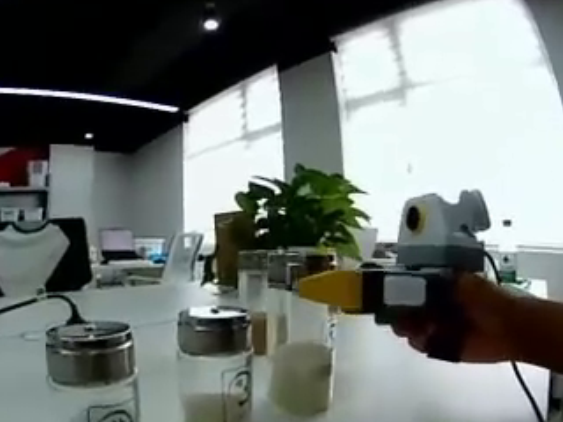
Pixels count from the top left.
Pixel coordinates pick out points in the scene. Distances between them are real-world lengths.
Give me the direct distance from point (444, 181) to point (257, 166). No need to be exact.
187 cm
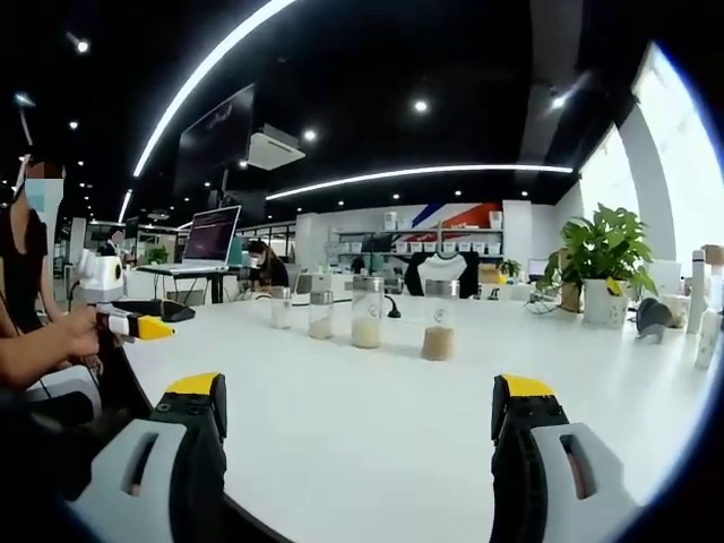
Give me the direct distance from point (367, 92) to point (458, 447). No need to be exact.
321 cm
